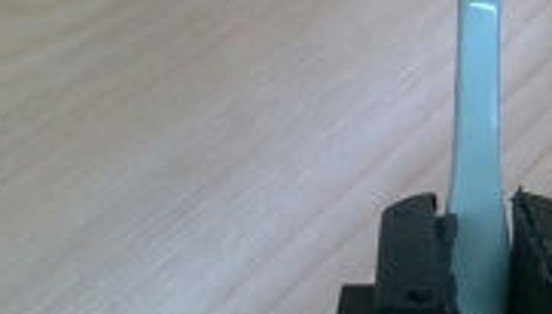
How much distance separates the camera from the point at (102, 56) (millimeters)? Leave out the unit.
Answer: 203
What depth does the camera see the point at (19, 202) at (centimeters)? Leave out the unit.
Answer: 20
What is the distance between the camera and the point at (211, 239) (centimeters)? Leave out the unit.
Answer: 19
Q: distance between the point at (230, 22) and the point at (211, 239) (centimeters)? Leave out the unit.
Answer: 6
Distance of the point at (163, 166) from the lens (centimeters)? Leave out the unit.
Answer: 19
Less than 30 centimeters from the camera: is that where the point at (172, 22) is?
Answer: Yep.
